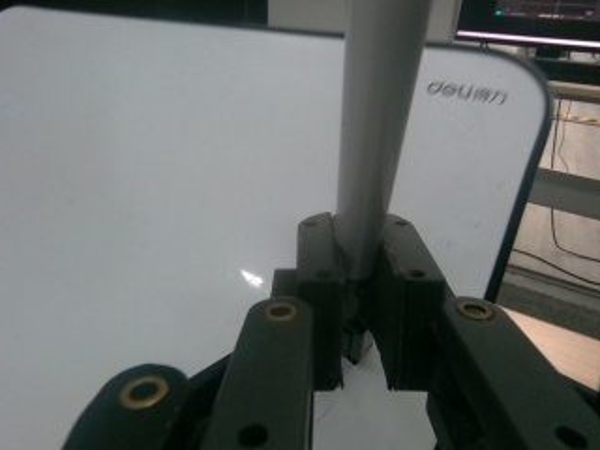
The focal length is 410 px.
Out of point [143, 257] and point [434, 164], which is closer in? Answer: That would be point [434, 164].
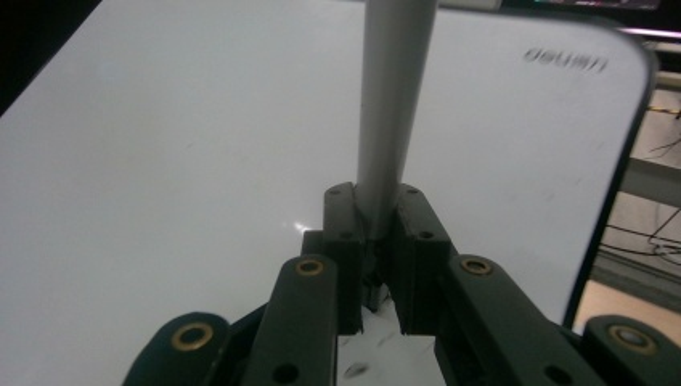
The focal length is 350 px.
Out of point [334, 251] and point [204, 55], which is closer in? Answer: That would be point [334, 251].
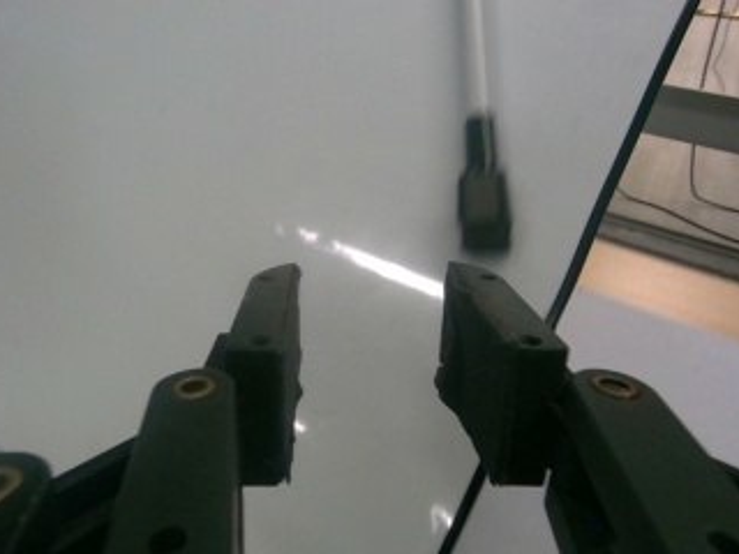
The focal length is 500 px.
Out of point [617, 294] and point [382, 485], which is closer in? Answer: That would be point [382, 485].
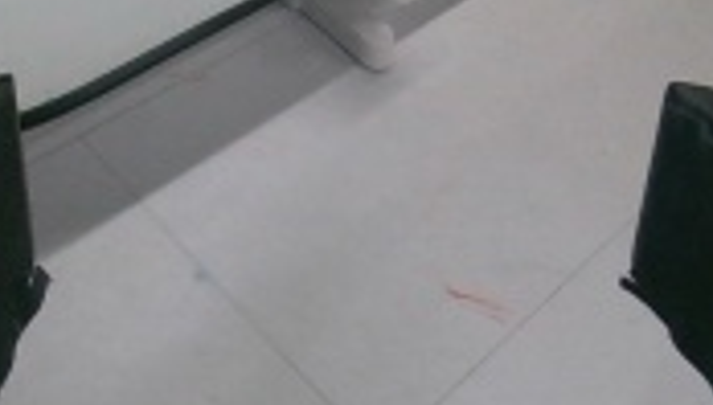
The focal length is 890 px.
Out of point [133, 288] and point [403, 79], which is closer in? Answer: That would be point [133, 288].
